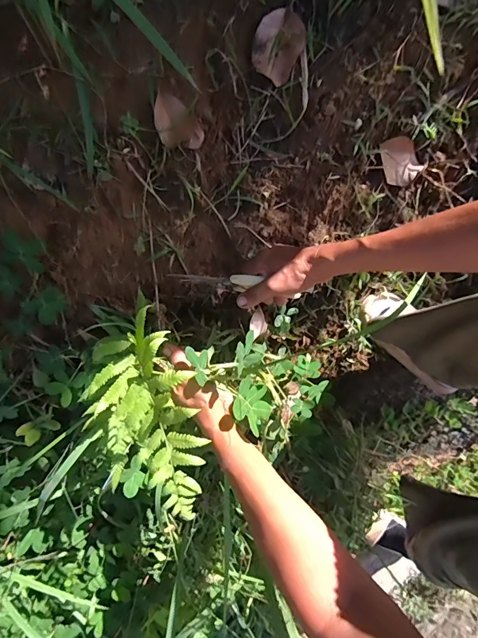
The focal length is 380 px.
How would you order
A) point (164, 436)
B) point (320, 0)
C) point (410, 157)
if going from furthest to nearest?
point (410, 157) → point (320, 0) → point (164, 436)

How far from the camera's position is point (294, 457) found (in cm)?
64.2

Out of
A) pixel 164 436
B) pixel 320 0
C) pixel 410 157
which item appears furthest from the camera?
pixel 410 157

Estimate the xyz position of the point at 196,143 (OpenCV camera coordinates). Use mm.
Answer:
(-56, -229, 500)

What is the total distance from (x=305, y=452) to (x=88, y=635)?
0.47 m

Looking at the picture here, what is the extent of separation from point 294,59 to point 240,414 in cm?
46.8

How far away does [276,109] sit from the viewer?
53.7 cm

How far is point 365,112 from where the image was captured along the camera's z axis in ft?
1.79

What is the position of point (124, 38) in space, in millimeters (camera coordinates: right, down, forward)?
(-140, -343, 468)

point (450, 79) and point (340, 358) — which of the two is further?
point (340, 358)

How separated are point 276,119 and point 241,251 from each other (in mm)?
194

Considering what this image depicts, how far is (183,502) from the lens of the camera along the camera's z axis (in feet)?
1.19

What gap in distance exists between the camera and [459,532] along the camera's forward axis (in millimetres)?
649

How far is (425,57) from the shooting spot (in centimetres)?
54.3

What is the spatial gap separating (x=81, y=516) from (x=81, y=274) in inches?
16.09

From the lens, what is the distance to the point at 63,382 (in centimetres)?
49.4

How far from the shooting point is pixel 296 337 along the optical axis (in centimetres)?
78.2

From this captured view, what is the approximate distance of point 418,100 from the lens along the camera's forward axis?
1.834ft

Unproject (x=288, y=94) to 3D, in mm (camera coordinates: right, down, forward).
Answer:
(68, -305, 520)

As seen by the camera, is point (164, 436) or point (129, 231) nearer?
point (164, 436)

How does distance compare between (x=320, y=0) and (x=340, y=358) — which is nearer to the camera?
(x=320, y=0)

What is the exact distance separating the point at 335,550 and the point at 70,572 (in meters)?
0.54

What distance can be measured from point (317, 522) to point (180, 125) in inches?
18.95
